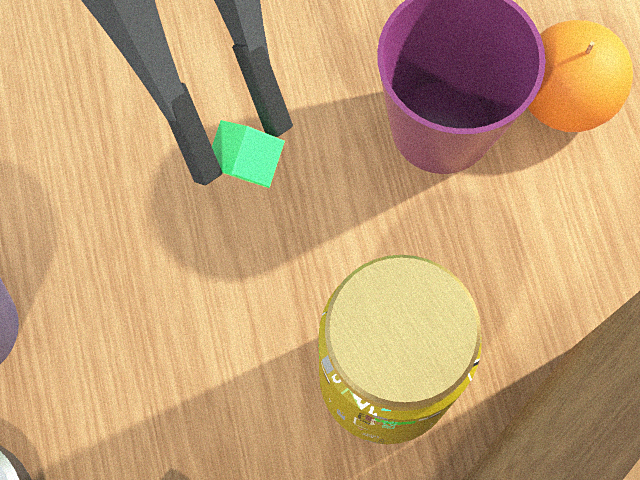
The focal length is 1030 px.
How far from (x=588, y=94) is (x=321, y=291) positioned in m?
0.184

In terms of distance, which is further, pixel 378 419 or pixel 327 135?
pixel 327 135

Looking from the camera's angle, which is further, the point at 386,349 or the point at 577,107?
the point at 577,107

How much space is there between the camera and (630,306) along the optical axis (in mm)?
431

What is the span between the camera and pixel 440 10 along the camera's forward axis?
55.7cm

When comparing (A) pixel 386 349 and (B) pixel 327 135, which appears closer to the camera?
(A) pixel 386 349

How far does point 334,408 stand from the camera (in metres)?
0.524

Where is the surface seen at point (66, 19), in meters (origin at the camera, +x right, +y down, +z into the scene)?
(-0.157, -0.137, 0.638)

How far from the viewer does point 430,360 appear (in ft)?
1.455

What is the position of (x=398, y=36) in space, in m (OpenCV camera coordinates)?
(0.042, -0.110, 0.554)

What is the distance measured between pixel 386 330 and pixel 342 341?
2.0 centimetres

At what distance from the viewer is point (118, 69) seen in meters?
0.628

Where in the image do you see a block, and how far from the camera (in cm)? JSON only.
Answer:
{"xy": [247, 153], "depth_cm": 38.6}

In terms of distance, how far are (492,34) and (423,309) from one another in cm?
19.1

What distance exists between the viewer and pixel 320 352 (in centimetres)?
46.5

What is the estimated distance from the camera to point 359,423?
1.649 ft

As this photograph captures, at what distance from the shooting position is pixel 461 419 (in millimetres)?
565

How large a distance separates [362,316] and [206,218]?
0.178 metres
